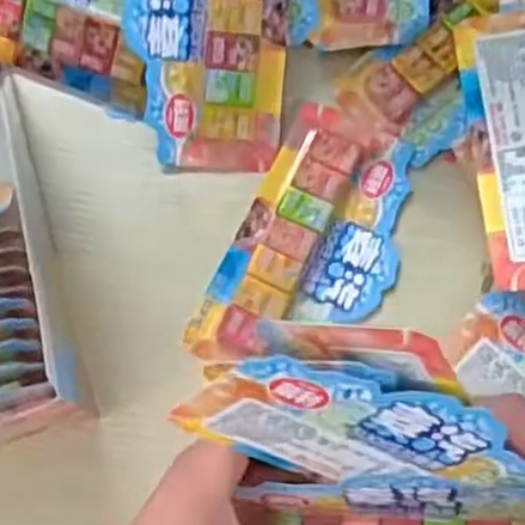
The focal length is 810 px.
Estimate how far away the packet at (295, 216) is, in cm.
40.9
